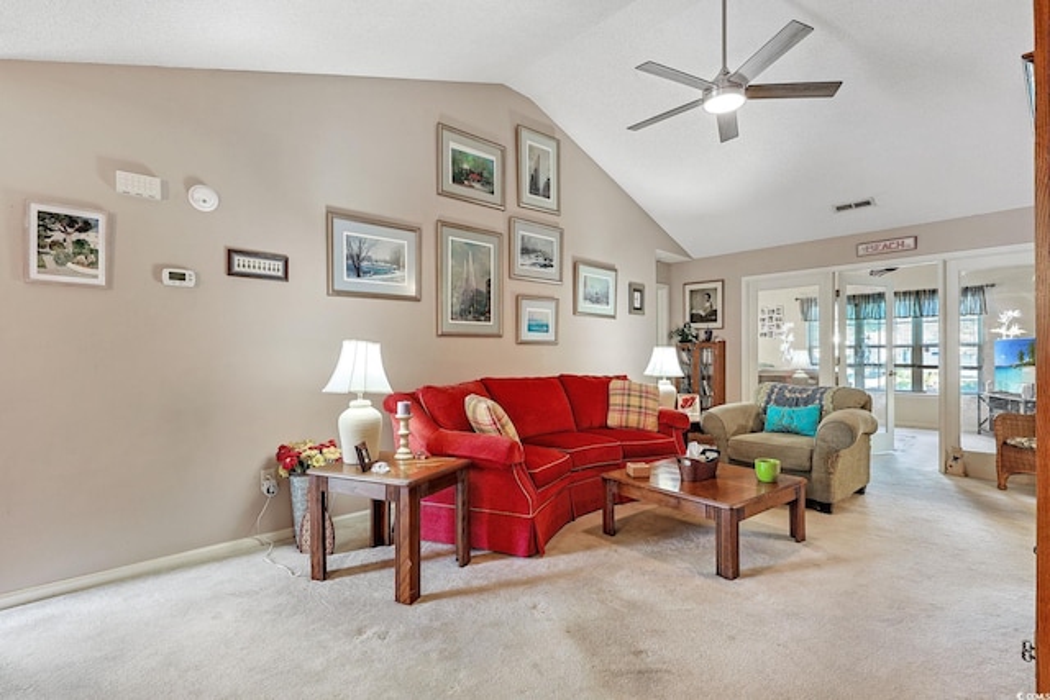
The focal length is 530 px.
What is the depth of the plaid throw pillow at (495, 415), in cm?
322.7
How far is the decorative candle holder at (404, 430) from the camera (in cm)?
279.5
